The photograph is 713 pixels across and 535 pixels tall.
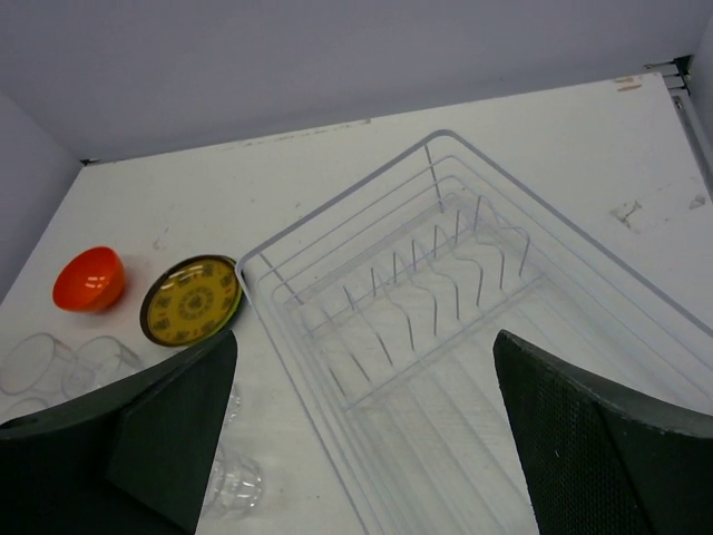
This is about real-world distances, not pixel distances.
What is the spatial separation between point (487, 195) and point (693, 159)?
25.0cm

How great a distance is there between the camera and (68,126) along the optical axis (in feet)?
2.928

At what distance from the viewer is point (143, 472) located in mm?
87

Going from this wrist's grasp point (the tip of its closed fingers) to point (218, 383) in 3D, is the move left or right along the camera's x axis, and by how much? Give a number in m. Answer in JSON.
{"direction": "left", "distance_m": 0.042}

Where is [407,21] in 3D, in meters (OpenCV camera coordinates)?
(0.061, -0.369, 0.634)

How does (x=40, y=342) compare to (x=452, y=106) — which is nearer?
(x=40, y=342)

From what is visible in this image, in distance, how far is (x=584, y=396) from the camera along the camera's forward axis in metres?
0.090

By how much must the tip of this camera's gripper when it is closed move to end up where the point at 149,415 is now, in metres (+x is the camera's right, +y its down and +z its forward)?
(-0.043, 0.011, -0.060)

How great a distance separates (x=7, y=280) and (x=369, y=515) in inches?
32.17

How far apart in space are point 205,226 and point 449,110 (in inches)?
17.48

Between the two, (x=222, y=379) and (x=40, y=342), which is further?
(x=40, y=342)

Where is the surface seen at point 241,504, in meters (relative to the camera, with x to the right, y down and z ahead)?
(-0.134, 0.249, 0.470)

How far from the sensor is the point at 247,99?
78.5 cm

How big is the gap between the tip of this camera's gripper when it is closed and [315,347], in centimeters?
41.0

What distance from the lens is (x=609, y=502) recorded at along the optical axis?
0.080 m

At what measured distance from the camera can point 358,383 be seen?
507mm

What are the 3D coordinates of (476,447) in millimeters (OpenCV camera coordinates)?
(111, 173, 436)

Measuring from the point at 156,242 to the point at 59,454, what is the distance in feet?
2.465

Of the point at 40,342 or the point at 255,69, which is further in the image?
the point at 255,69

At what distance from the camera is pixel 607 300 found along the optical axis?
47.7 cm

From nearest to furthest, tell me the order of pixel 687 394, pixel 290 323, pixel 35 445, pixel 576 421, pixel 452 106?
pixel 35 445
pixel 576 421
pixel 687 394
pixel 290 323
pixel 452 106

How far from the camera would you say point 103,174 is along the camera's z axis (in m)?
0.907

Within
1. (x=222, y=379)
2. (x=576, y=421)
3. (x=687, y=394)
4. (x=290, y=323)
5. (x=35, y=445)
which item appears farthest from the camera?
(x=290, y=323)

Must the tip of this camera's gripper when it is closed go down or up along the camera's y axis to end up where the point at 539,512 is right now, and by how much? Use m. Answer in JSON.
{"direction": "down", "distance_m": 0.043}

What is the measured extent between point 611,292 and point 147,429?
50.3 centimetres

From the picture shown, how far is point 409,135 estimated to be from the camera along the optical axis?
0.705m

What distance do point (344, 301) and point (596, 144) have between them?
0.403 metres
